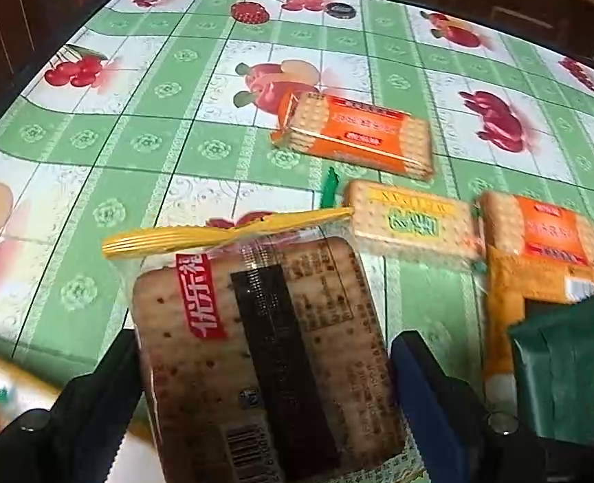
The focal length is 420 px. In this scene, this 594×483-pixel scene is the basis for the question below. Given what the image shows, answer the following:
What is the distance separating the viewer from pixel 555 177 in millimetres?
323

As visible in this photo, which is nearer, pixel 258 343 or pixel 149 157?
pixel 258 343

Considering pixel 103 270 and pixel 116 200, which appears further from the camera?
pixel 116 200

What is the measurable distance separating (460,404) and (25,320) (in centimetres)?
21.9

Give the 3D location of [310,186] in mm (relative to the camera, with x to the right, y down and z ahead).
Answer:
(9, -36, 277)

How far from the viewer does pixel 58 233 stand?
0.759 feet

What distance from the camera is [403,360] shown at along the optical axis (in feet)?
0.34

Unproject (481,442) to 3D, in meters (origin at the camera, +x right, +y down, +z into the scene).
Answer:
(0.036, 0.038, 0.069)

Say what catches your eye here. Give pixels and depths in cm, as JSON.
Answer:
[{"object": "green fruit-print cloth", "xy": [163, 106], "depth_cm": 30.8}]

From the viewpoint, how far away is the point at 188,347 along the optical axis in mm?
103

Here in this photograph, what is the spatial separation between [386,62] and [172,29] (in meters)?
0.22

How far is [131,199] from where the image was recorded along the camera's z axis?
0.25 m

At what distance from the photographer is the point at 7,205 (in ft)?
0.78

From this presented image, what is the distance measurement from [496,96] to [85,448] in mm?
439

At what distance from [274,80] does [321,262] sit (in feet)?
0.88

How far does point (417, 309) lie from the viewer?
0.23 meters

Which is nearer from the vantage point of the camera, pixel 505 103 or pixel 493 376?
pixel 493 376

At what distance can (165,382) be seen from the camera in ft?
0.32
